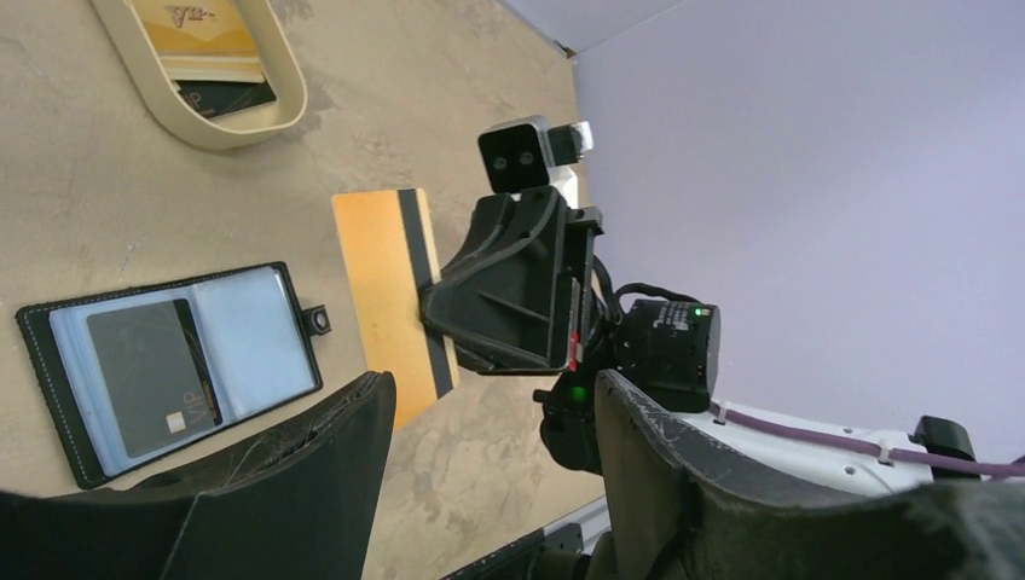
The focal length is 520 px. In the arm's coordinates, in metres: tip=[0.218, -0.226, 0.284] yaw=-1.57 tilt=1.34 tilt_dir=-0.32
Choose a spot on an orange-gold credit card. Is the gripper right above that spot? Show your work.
Orange-gold credit card: pixel (384, 280)
Going straight down, the gripper lands at: (135, 430)
Offset right in the image: about -0.004 m
Offset up in the image: about 0.041 m
Image right, in the arm's axes = (cos(yaw), sin(yaw)) = (cos(-1.57), sin(-1.57)) = (0.001, -1.000)
Image up, in the arm's axes = (-sin(yaw), cos(yaw)) = (1.000, 0.001)
Move = offset right * image right + offset up * image up = -0.004 * (0.001, -1.000) + 0.041 * (1.000, 0.001) = (0.041, 0.004) m
Target = tip + move = (0.218, -0.226) + (0.041, 0.004) = (0.259, -0.222) m
Length of the move = sqrt(0.041^2 + 0.004^2) = 0.041 m
Lined up (within 0.02 m)? 0.041 >= 0.02, so no
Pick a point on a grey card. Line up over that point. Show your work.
Grey card: pixel (151, 375)
Going straight down, the gripper lands at: (135, 430)
Offset right in the image: about 0.001 m
Offset up in the image: about 0.033 m
Image right, in the arm's axes = (cos(yaw), sin(yaw)) = (cos(-1.57), sin(-1.57)) = (0.001, -1.000)
Image up, in the arm's axes = (-sin(yaw), cos(yaw)) = (1.000, 0.001)
Move = offset right * image right + offset up * image up = 0.001 * (0.001, -1.000) + 0.033 * (1.000, 0.001) = (0.033, -0.001) m
Target = tip + move = (0.218, -0.226) + (0.033, -0.001) = (0.251, -0.227) m
Length of the move = sqrt(0.033^2 + (-0.001)^2) = 0.033 m
Lined up before the move (within 0.02 m)? 0.033 >= 0.02, so no
